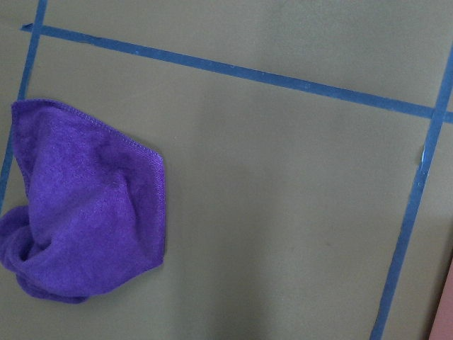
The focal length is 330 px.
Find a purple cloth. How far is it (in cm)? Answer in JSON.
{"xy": [88, 233], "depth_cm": 28.6}
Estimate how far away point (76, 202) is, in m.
0.304
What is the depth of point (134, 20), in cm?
32.8
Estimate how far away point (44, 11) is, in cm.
34.0
